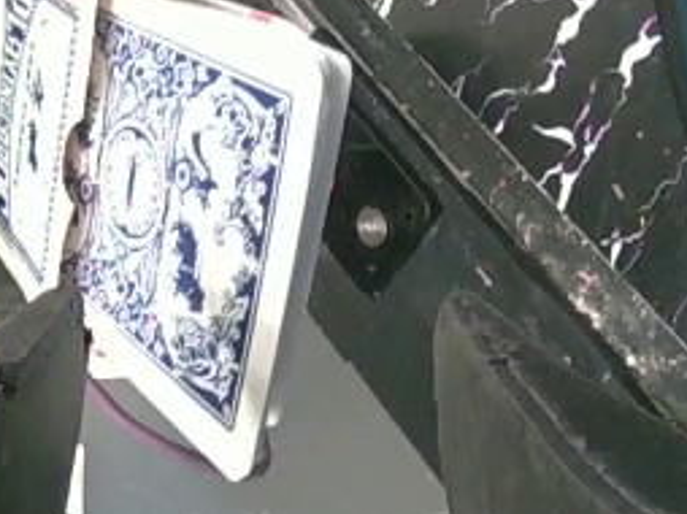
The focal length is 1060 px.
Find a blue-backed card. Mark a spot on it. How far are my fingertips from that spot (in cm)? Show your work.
Where the fingertips would meet: at (255, 314), depth ≈ 14.9 cm
Blue-backed card: at (215, 123), depth ≈ 15.9 cm
Forward = object depth - fingertip depth = 15.9 - 14.9 = 1.0 cm
Right of the fingertips ≈ -0.6 cm
Down from the fingertips ≈ -2.7 cm
Straight-line distance = √(forward² + right² + down²) = √(1.0² + (-0.6)² + (-2.7)²) = 2.9 cm
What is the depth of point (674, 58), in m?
0.428
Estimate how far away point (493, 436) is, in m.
0.111
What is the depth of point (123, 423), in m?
0.760
